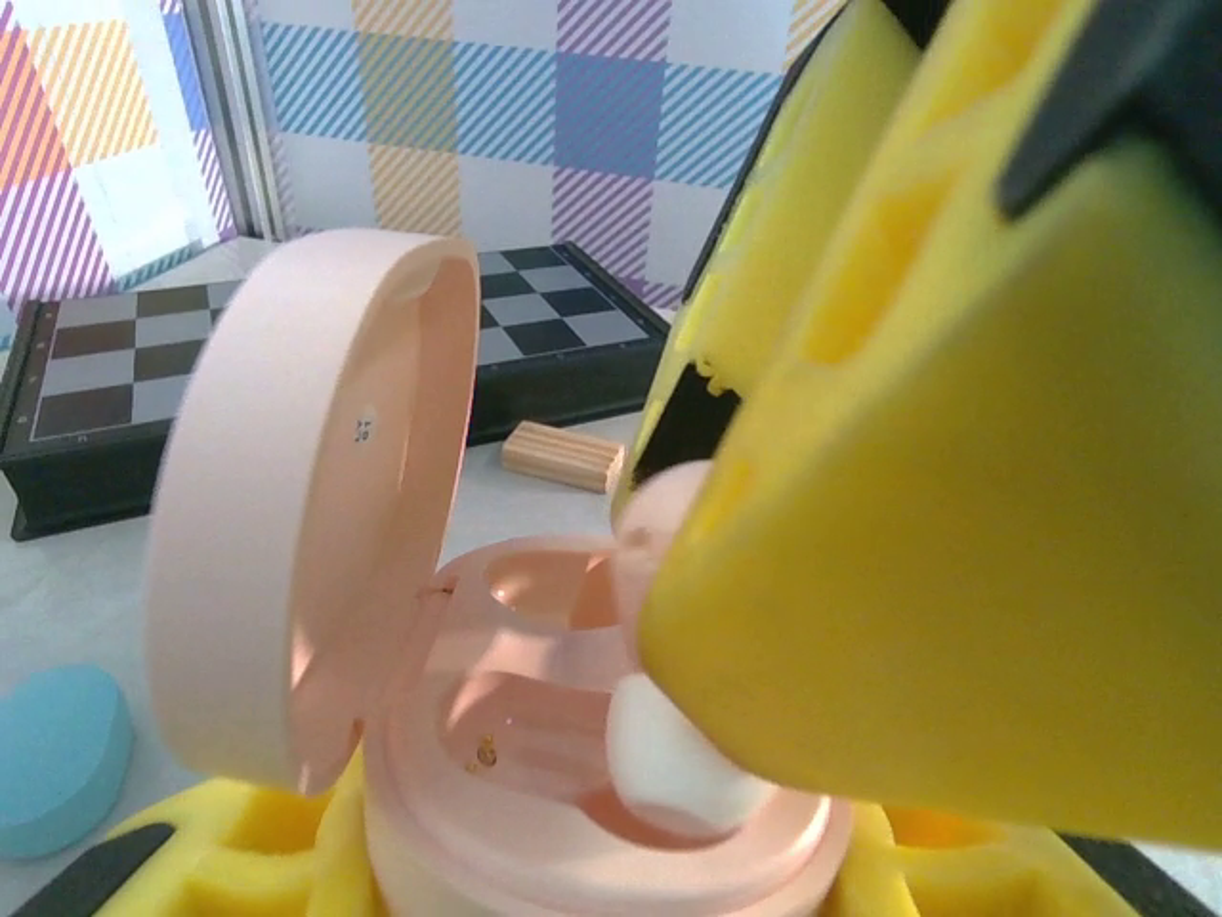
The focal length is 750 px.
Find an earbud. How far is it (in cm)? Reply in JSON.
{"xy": [673, 778], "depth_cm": 6.1}
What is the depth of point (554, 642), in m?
0.081
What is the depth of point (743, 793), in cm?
6.1
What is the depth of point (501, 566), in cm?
9.7
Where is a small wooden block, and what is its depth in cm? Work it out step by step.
Position in the image: (548, 453)
Edge pixels: (556, 482), (568, 432)
Size in pixels = √((568 - 556)² + (482 - 432)²) = 51 px
True size ≈ 2.9 cm
Depth = focal length · true size / size in pixels = 750 · 2.9 / 51 = 42.6 cm
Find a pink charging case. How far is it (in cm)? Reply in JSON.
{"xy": [489, 705], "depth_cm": 7.6}
